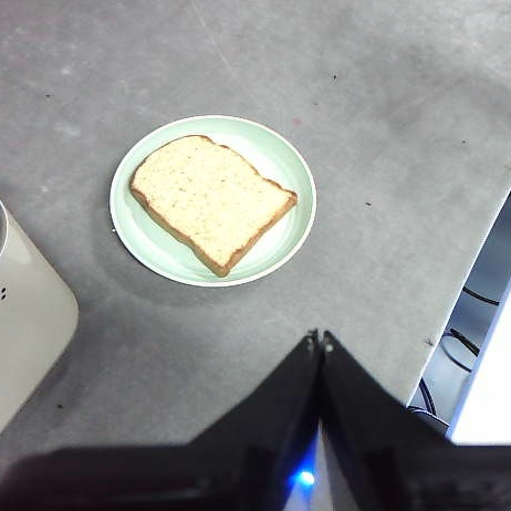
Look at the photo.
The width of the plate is 7.9 inches.
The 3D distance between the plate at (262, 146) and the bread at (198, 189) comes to 3.5 inches.
